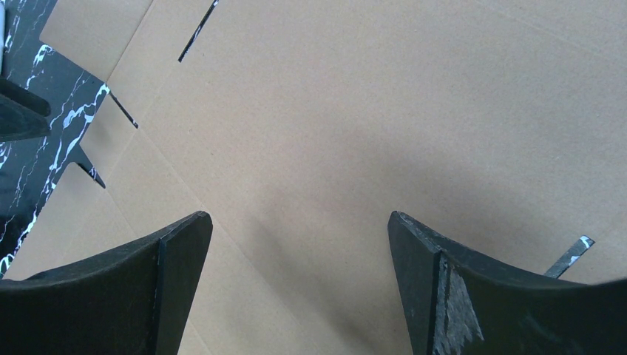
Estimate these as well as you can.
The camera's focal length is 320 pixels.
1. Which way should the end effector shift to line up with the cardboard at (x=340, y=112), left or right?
right
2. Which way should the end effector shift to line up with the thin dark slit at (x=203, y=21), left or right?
left
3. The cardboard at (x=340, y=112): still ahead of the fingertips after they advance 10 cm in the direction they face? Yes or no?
no
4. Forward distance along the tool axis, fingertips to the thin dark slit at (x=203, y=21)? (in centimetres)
15.7 cm
